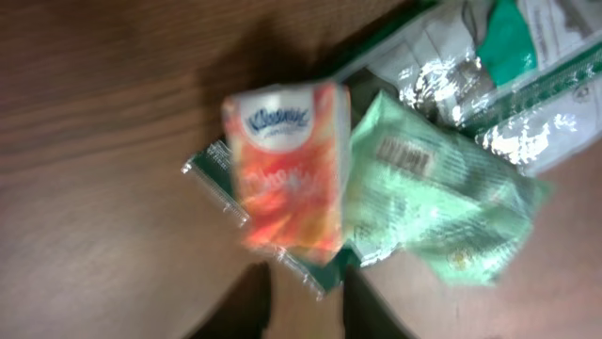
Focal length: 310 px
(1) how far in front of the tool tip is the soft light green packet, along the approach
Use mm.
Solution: about 57 millimetres
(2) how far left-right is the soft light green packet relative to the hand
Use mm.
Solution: right by 70 millimetres
